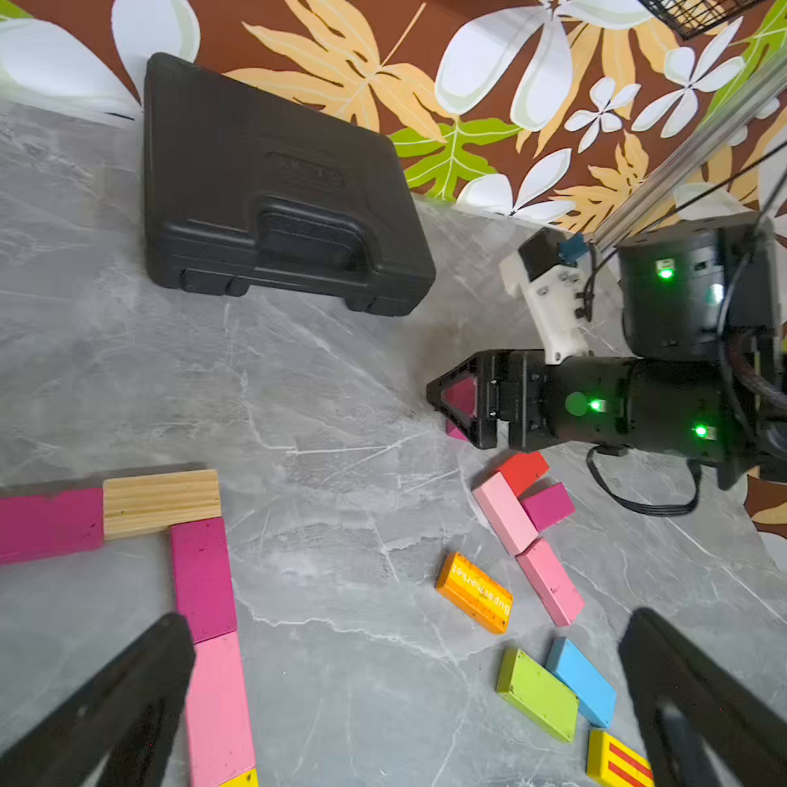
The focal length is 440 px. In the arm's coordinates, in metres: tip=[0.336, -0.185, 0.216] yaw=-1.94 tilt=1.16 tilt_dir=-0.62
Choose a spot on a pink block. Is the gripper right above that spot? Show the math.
Pink block: at (217, 709)
Where the gripper would land: (226, 691)
Error right in the image ≈ -0.002 m
Error up in the image ≈ -0.007 m
Image right, in the arm's axes = (cos(yaw), sin(yaw)) = (cos(-1.94), sin(-1.94)) = (-0.361, -0.933)
Image up, in the arm's axes = (-sin(yaw), cos(yaw)) = (0.933, -0.361)
Move = error right × image right + error up × image up = -0.002 × (-0.361, -0.933) + (-0.007) × (0.933, -0.361) = (-0.006, 0.004) m
Goal = tip + move = (0.336, -0.185) + (-0.006, 0.004) = (0.330, -0.181) m
Distance to move = √((-0.006)² + 0.004²) = 0.007 m
Lined up (within 0.02 m)? 0.007 < 0.02, so yes
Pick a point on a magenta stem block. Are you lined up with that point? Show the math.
Magenta stem block: at (201, 580)
Where the gripper would land: (226, 691)
Error right in the image ≈ -0.025 m
Error up in the image ≈ 0.048 m
Image right, in the arm's axes = (cos(yaw), sin(yaw)) = (cos(-1.94), sin(-1.94)) = (-0.361, -0.933)
Image up, in the arm's axes = (-sin(yaw), cos(yaw)) = (0.933, -0.361)
Move = error right × image right + error up × image up = -0.025 × (-0.361, -0.933) + 0.048 × (0.933, -0.361) = (0.054, 0.006) m
Goal = tip + move = (0.336, -0.185) + (0.054, 0.006) = (0.390, -0.179) m
Distance to move = √(0.054² + 0.006²) = 0.054 m
Lined up (within 0.02 m)? 0.054 ≥ 0.02, so no
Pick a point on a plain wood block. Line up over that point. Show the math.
Plain wood block: at (161, 504)
Where the gripper would land: (226, 691)
Error right in the image ≈ -0.055 m
Error up in the image ≈ 0.084 m
Image right, in the arm's axes = (cos(yaw), sin(yaw)) = (cos(-1.94), sin(-1.94)) = (-0.361, -0.933)
Image up, in the arm's axes = (-sin(yaw), cos(yaw)) = (0.933, -0.361)
Move = error right × image right + error up × image up = -0.055 × (-0.361, -0.933) + 0.084 × (0.933, -0.361) = (0.098, 0.021) m
Goal = tip + move = (0.336, -0.185) + (0.098, 0.021) = (0.434, -0.164) m
Distance to move = √(0.098² + 0.021²) = 0.100 m
Lined up before the move (within 0.02 m)? 0.100 ≥ 0.02, so no
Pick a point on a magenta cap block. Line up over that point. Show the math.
Magenta cap block: at (22, 528)
Where the gripper would land: (226, 691)
Error right in the image ≈ -0.112 m
Error up in the image ≈ 0.062 m
Image right, in the arm's axes = (cos(yaw), sin(yaw)) = (cos(-1.94), sin(-1.94)) = (-0.361, -0.933)
Image up, in the arm's axes = (-sin(yaw), cos(yaw)) = (0.933, -0.361)
Move = error right × image right + error up × image up = -0.112 × (-0.361, -0.933) + 0.062 × (0.933, -0.361) = (0.098, 0.082) m
Goal = tip + move = (0.336, -0.185) + (0.098, 0.082) = (0.434, -0.103) m
Distance to move = √(0.098² + 0.082²) = 0.128 m
Lined up before the move (within 0.02 m)? 0.128 ≥ 0.02, so no
